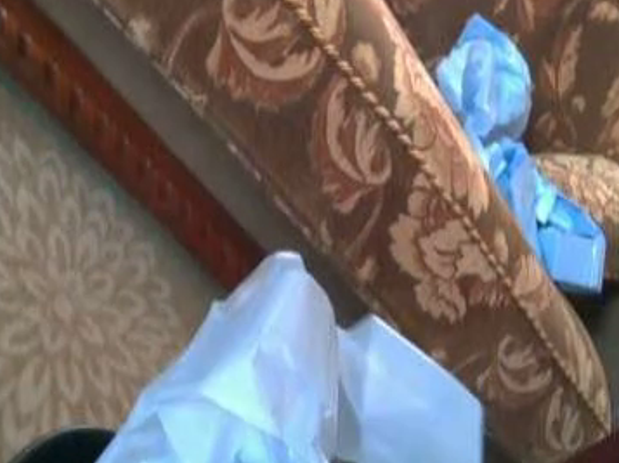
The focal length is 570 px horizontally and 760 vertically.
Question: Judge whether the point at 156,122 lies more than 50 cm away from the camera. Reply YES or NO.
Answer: YES

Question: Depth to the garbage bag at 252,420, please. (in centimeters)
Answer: 18.0 cm

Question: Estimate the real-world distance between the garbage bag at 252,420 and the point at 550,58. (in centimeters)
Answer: 146.2 cm

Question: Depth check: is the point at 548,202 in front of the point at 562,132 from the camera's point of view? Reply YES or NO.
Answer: YES

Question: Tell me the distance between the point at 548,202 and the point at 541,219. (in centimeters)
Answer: 3.6 cm

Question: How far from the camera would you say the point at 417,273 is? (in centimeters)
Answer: 85.9 cm

